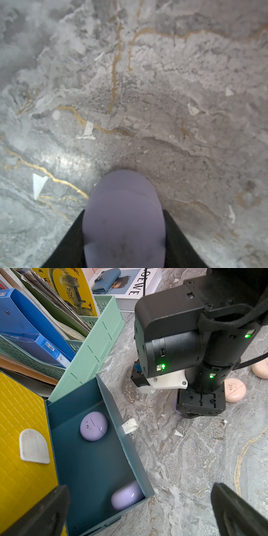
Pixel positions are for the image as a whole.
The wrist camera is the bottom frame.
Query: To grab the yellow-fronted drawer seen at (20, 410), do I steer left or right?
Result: From what I can see, left.
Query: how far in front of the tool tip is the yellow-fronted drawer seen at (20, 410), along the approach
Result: That'd be 9 centimetres.
